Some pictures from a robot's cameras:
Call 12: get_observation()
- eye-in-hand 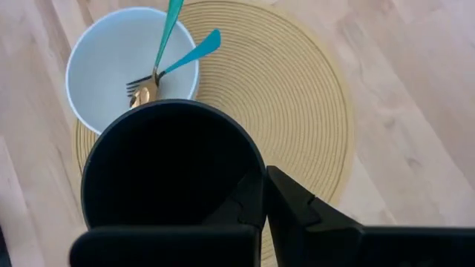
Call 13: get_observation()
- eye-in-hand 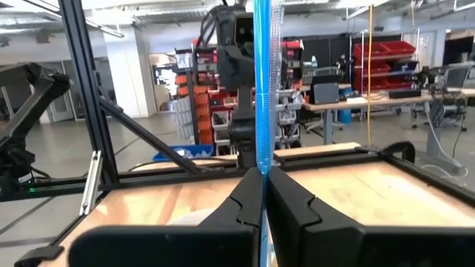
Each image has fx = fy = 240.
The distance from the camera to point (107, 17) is 459.1cm.
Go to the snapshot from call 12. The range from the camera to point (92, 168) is 9.7cm.
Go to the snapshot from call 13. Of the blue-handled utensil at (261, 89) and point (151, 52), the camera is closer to the blue-handled utensil at (261, 89).
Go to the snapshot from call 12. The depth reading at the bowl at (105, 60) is 29.0cm.
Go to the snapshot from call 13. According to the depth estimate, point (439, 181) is 47.5cm from the camera.
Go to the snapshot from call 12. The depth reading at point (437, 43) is 29.6cm.
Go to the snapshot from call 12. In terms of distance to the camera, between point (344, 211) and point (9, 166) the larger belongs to point (9, 166).
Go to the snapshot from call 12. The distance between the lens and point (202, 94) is 31.8cm.
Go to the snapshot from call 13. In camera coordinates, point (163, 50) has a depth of 502.1cm.
